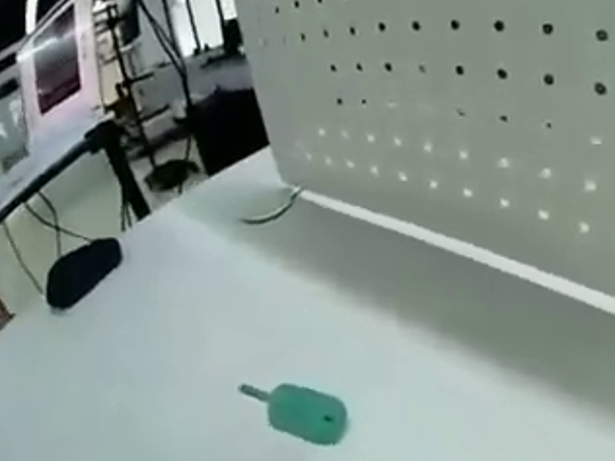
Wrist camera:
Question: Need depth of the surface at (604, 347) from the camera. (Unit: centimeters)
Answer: Looks like 16.9 cm.

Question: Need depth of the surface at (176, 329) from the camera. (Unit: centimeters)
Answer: Looks like 28.4 cm.

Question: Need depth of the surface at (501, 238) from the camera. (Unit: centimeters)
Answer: Looks like 23.4 cm.

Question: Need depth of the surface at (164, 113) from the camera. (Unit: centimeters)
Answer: Looks like 436.9 cm.

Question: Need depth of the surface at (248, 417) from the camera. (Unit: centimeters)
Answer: Looks like 20.3 cm.

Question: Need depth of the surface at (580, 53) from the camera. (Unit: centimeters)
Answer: Looks like 14.2 cm.

